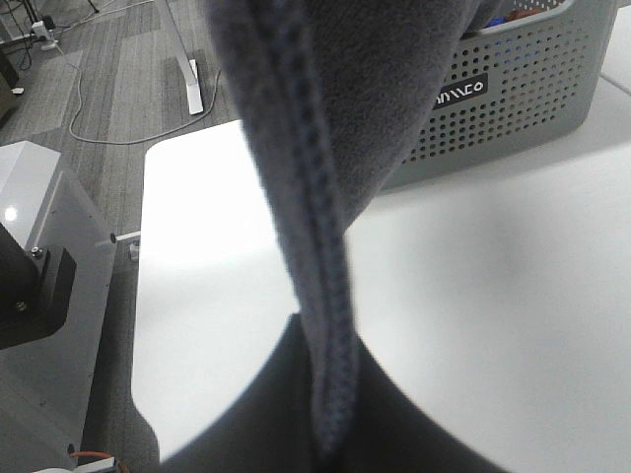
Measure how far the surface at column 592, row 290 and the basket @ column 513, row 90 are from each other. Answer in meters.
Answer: About 0.172 meters.
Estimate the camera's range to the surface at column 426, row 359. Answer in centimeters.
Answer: About 34.3 centimeters.
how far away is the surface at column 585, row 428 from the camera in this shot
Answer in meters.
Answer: About 0.297 meters.
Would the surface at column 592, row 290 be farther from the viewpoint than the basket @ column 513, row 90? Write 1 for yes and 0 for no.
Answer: 0
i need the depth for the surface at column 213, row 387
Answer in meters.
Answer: About 0.362 meters.
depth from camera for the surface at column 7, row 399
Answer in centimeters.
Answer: About 81.5 centimeters.
